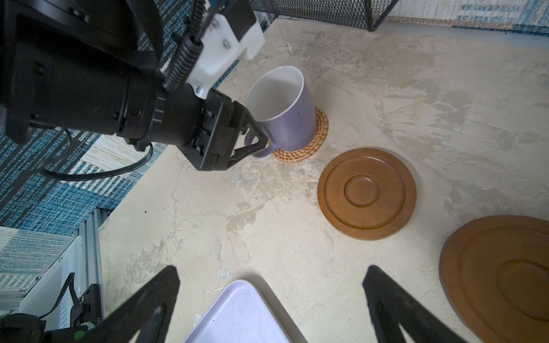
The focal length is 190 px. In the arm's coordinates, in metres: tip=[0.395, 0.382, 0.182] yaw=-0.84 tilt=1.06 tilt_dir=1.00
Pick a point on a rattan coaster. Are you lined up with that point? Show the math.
Rattan coaster: at (286, 156)
Where the gripper would land, going straight down: (331, 285)
Gap right in the picture ≈ -0.040 m
Gap up in the picture ≈ 0.173 m
Picture right, in the arm's axes = (cos(yaw), sin(yaw)) = (cos(-0.84), sin(-0.84)) = (0.667, -0.745)
Picture up, in the arm's axes = (-sin(yaw), cos(yaw)) = (0.745, 0.667)
Move = gap right * picture right + gap up * picture up = -0.040 * (0.667, -0.745) + 0.173 * (0.745, 0.667) = (0.102, 0.145) m
Target = tip + move = (0.395, 0.382) + (0.102, 0.145) = (0.497, 0.527) m
Length of the move = sqrt(0.102^2 + 0.145^2) = 0.177 m
Lined up (within 0.02 m)? 0.177 >= 0.02, so no
